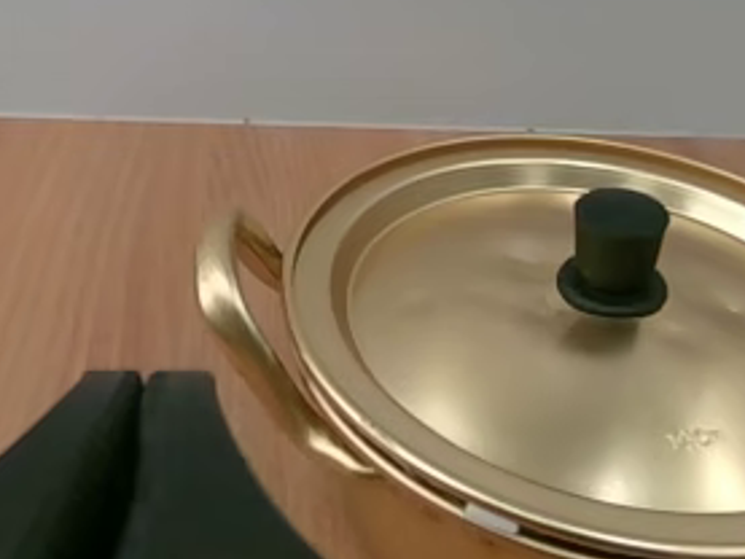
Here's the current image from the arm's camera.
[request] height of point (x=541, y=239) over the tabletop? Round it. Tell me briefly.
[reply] It's 0.07 m up.
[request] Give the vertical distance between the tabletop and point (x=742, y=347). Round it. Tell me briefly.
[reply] Its height is 0.07 m.
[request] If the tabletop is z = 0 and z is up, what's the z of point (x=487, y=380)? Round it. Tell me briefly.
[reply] It's 0.07 m up.
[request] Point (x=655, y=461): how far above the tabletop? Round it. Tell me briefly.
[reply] It's 0.07 m up.
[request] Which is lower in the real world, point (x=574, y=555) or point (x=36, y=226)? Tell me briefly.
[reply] Point (x=36, y=226) is lower.
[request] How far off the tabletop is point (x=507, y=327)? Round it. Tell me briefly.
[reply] Its height is 0.07 m.
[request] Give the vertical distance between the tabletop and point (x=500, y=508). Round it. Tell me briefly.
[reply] It's 0.07 m up.
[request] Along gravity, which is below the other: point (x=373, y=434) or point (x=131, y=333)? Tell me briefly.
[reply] It's point (x=131, y=333).
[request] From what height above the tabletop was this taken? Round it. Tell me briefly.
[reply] It's 0.24 m up.
